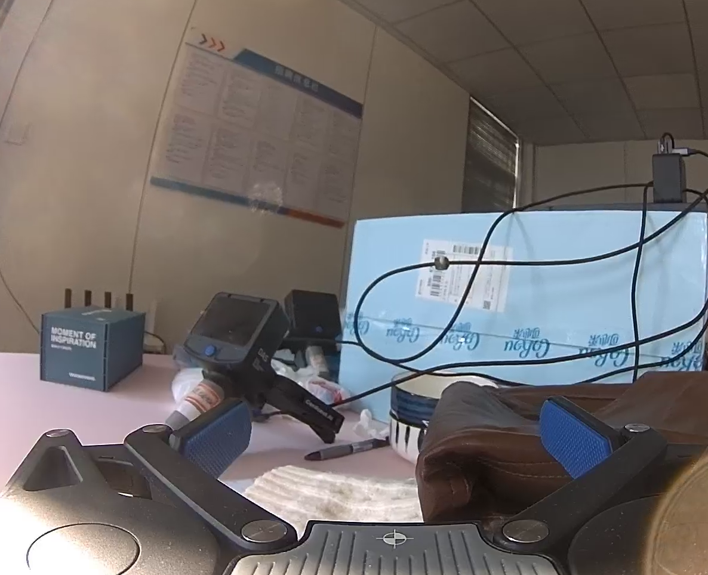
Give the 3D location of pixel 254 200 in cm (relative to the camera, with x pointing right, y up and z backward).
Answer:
(-49.9, 43.0, -216.3)

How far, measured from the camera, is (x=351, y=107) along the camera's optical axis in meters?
2.527

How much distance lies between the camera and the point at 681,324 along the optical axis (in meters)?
0.370

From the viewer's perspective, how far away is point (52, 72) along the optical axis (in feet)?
4.587

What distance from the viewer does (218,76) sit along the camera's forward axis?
76.28 inches

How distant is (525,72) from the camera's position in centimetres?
280.1

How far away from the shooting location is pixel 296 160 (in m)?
2.306

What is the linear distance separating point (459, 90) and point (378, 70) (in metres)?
0.908

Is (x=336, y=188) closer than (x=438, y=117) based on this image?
Yes

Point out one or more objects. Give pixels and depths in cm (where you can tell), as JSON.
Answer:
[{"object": "striped bowl", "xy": [413, 407]}, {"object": "pink desk", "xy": [37, 407], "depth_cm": 39.6}, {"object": "brown leather garment", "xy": [514, 431]}]

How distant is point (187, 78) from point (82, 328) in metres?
1.734

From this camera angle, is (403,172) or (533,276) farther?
(403,172)

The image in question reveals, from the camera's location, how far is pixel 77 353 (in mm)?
503

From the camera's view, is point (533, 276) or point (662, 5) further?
point (662, 5)

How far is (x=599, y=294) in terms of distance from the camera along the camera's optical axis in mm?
433

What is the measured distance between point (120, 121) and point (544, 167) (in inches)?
142.52

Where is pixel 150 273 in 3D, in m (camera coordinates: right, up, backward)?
(-0.903, 0.062, -1.829)

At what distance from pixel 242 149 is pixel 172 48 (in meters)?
0.632
